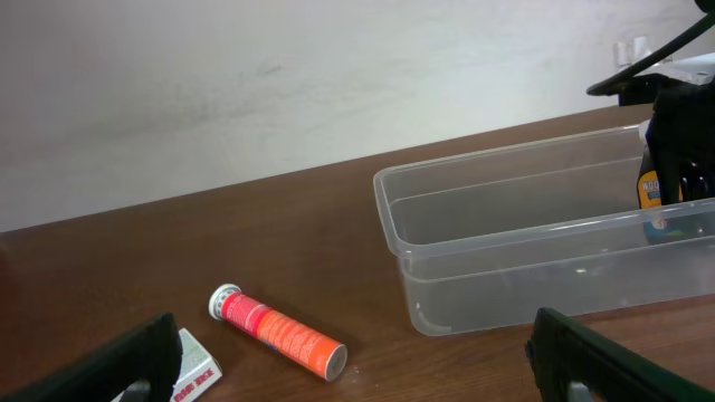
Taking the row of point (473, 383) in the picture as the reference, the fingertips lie above it.
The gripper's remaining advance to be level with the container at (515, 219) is 26.0 cm.
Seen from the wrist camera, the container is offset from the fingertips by 16.3 cm to the right.
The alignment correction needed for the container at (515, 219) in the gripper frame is 16.3 cm to the right and 11.0 cm down.
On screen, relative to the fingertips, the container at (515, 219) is higher.
